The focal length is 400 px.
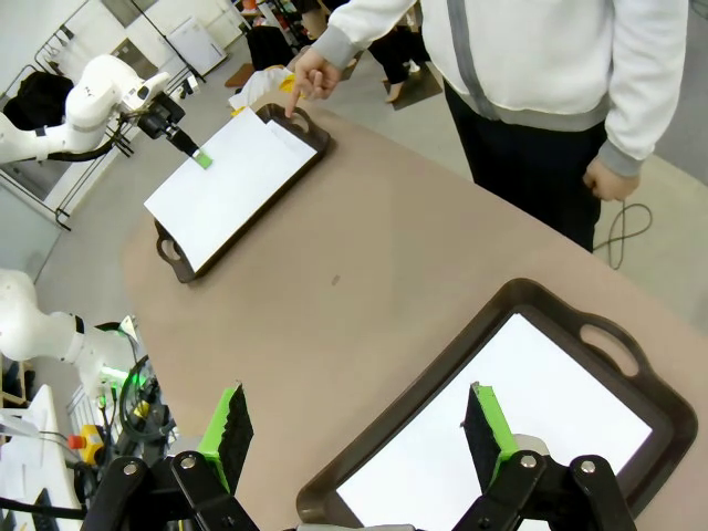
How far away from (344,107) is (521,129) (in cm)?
191.9

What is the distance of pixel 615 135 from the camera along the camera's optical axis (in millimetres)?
420

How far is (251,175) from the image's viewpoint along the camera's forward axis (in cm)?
76.9

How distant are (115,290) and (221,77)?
231.0 centimetres

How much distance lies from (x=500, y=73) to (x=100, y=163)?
182.26 inches

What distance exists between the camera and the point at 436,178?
585 mm

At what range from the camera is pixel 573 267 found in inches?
17.28

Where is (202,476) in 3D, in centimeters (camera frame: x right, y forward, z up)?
(-4.2, 9.4, -5.4)

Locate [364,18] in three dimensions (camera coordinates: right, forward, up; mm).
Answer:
(13, 573, 440)

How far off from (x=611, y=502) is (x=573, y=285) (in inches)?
16.09

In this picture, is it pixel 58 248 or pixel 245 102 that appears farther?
pixel 58 248

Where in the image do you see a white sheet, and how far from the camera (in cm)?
(520, 409), 39.2 cm

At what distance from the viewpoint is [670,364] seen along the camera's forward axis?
33.8cm

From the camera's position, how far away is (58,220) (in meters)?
3.64

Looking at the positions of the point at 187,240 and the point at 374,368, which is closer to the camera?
the point at 374,368

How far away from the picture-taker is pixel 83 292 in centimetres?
277.1

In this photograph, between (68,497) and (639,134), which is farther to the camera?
(68,497)

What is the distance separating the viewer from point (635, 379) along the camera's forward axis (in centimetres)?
34.2
